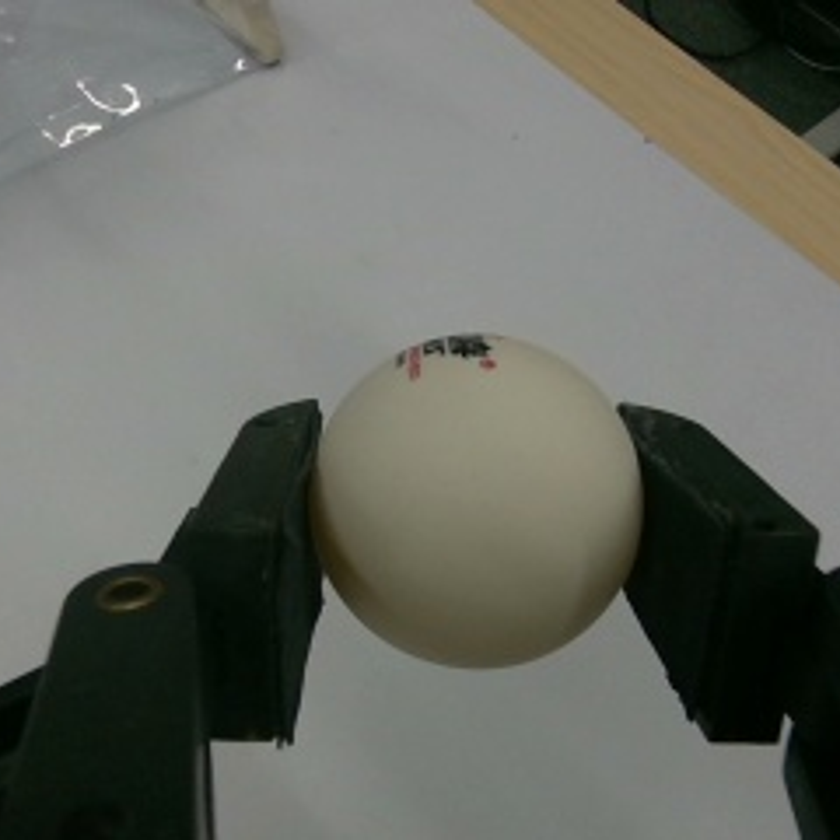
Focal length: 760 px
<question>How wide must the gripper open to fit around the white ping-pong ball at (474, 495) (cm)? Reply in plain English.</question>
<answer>Best guess: 3.6 cm.</answer>
